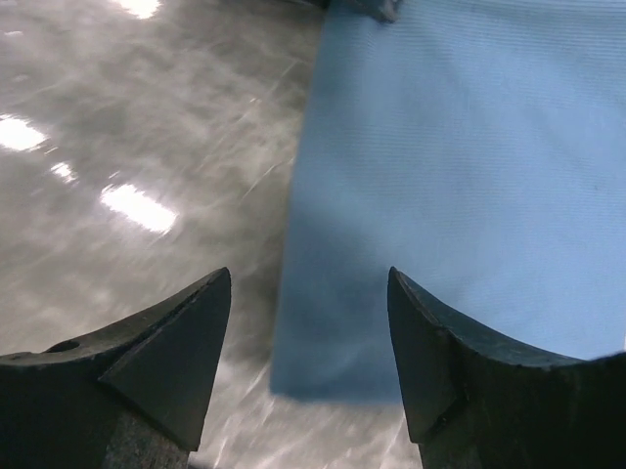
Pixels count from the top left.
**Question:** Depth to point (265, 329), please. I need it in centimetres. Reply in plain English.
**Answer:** I'd estimate 19 cm.

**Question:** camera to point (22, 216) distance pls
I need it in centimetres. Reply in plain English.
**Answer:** Around 16 cm.

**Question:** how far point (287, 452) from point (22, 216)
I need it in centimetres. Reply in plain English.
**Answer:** approx 17 cm

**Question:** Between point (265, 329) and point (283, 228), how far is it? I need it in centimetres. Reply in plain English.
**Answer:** Roughly 5 cm.

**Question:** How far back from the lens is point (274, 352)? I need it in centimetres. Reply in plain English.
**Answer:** That's 19 cm.

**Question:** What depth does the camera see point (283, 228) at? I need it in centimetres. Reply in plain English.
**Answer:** 18 cm or so.

